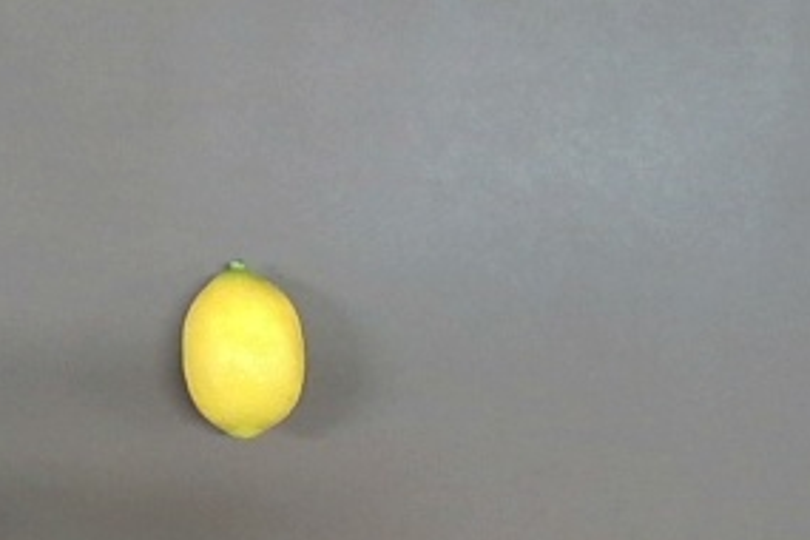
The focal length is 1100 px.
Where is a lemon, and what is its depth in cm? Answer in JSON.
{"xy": [243, 331], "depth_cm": 56.3}
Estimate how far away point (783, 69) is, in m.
0.60
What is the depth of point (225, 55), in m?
0.60
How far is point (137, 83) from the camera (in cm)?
60.5
